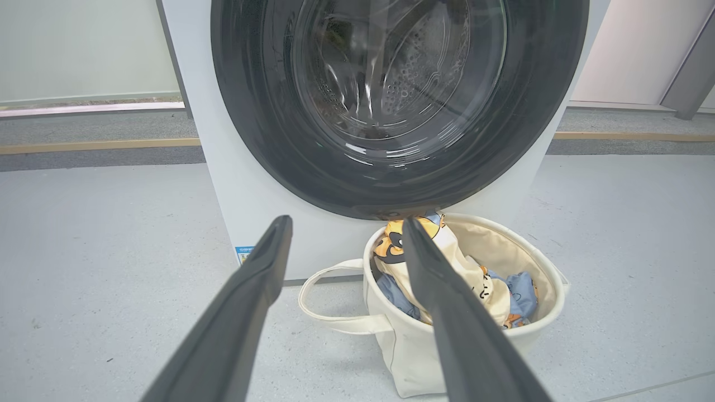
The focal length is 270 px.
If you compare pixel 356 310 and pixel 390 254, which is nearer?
pixel 390 254

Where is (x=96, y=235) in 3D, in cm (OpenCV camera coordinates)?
(-75.8, 12.2, 77.6)

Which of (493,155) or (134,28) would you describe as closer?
(493,155)

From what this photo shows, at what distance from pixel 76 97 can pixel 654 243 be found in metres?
2.44

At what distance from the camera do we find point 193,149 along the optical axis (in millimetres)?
1141

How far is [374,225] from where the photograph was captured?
54.8 centimetres

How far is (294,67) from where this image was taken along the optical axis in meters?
0.38

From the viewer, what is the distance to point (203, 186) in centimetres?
100.4

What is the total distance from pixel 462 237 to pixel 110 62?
5.473 feet

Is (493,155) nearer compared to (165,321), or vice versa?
(493,155)

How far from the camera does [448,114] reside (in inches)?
18.41

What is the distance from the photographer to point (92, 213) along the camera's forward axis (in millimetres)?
863

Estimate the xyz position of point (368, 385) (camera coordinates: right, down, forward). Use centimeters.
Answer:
(2.1, 33.6, 47.7)

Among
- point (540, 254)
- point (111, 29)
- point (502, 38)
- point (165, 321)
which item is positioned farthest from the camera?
point (111, 29)

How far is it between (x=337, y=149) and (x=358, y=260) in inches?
7.69

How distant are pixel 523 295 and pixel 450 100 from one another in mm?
340

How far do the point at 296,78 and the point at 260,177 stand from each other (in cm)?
17.2

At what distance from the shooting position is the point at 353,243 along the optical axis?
57.3 cm

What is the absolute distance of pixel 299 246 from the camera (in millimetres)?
560

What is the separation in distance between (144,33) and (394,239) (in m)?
1.46

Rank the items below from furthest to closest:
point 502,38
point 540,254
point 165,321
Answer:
point 165,321 → point 540,254 → point 502,38

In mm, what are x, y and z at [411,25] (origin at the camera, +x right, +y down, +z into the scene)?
(78, -240, 387)

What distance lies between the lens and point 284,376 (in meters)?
0.49
